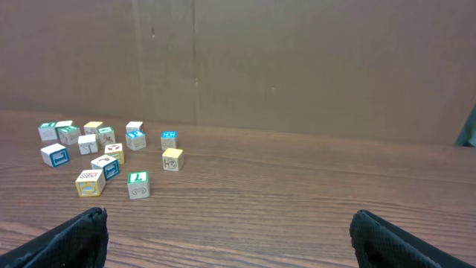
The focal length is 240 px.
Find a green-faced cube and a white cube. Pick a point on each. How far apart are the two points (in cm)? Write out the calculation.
Green-faced cube: at (137, 182), depth: about 36.7 cm
White cube: at (86, 141), depth: about 47.8 cm
Difference in the image plane: about 15.9 cm
Depth difference = 47.8 - 36.7 = 11.1 cm
Straight-line distance = sqrt(difference in the image plane^2 + depth difference^2) = sqrt(15.9^2 + 11.1^2) = 19.4 cm
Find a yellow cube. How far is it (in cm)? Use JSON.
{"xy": [113, 149], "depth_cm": 45.3}
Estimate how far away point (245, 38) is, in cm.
54.6
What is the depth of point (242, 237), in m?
0.320
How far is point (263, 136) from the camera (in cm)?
59.9
